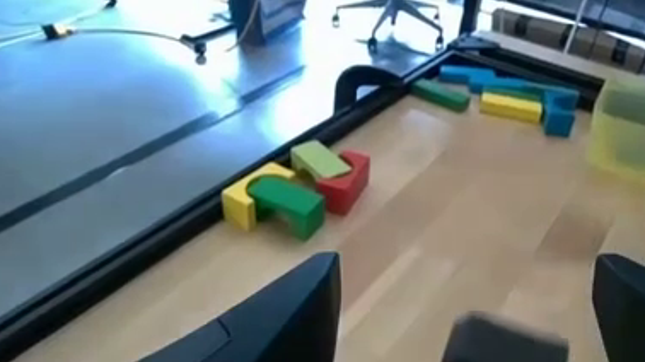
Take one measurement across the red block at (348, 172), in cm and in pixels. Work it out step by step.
Actual size ≈ 6.2 cm
Edges: (326, 207), (361, 154)
Apparent size = √((361 - 326)² + (207 - 154)²) = 64 px
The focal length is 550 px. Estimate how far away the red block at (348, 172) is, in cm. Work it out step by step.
Distance = focal length × actual size / apparent size = 550 × 6.2 / 64 = 53.3 cm
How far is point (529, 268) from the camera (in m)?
0.47
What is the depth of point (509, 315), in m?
0.42
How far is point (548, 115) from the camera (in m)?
0.66
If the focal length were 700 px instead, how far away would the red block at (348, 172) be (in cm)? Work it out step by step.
Distance = focal length × actual size / apparent size = 700 × 6.2 / 64 = 67.8 cm
